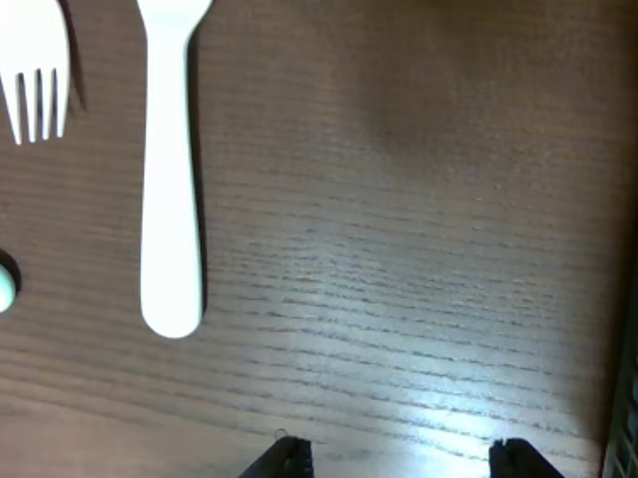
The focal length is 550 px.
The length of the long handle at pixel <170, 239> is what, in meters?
About 0.10 meters
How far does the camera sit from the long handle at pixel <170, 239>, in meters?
About 0.19 meters
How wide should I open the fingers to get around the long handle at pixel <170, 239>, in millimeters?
About 17 millimeters
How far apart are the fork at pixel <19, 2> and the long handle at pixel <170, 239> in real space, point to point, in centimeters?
About 9 centimeters
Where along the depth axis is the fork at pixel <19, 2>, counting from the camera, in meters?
About 0.17 meters
